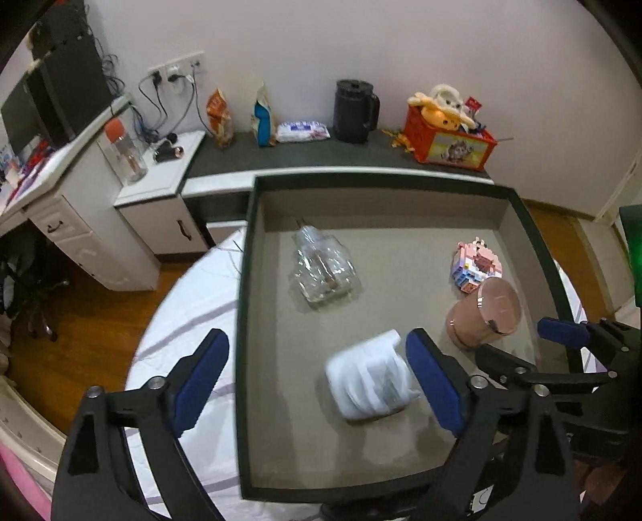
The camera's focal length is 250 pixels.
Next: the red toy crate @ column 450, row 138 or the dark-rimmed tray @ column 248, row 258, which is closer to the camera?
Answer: the dark-rimmed tray
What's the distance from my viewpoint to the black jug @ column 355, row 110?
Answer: around 708 mm
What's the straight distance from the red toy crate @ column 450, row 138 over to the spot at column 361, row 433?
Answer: around 893 mm
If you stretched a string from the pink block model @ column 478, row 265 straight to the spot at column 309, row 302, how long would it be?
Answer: around 154 mm
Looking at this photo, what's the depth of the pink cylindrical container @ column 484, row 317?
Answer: around 134 mm
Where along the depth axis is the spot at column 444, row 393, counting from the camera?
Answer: around 70 mm
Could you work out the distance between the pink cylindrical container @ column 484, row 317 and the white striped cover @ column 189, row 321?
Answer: around 226 mm
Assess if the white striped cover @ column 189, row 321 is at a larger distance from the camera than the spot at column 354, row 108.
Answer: no
